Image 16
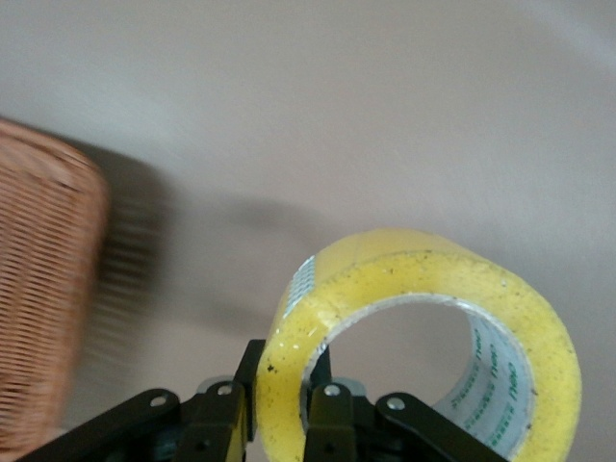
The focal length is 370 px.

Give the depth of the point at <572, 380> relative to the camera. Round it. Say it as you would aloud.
five inches

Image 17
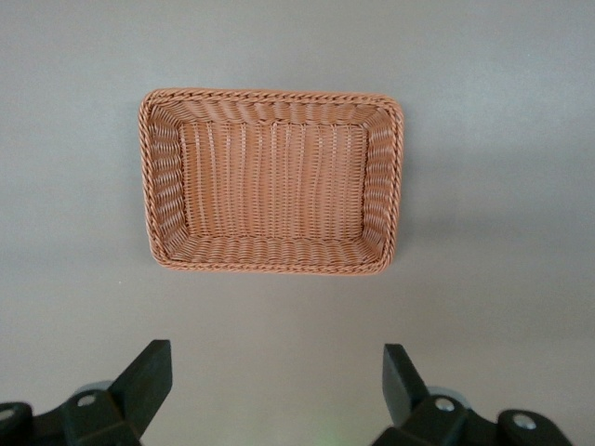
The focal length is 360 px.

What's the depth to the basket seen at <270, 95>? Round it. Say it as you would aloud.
eighteen inches

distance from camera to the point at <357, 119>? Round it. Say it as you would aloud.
twenty inches

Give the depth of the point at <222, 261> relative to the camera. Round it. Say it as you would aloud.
twenty inches

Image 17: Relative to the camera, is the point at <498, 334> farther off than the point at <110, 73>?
yep

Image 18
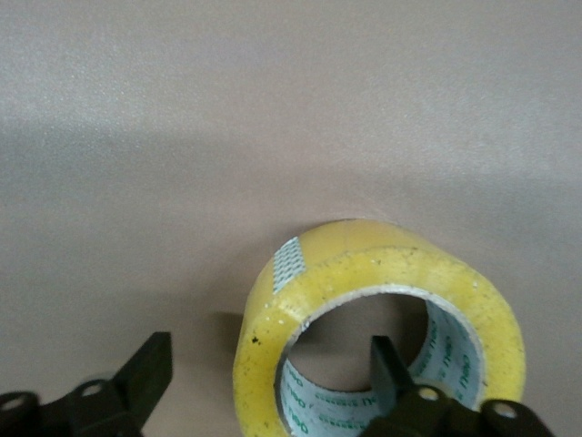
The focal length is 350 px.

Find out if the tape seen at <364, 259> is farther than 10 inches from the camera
nope

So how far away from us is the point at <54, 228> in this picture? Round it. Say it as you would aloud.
six inches

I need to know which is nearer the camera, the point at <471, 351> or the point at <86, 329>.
the point at <471, 351>

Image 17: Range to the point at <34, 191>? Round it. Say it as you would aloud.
twenty-one inches

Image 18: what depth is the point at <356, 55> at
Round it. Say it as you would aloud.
six inches

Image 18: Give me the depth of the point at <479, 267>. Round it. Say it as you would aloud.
seven inches

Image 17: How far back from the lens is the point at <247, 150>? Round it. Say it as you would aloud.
twenty-one inches

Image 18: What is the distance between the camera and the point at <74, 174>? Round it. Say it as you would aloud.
six inches

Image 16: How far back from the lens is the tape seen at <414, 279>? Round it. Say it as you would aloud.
five inches

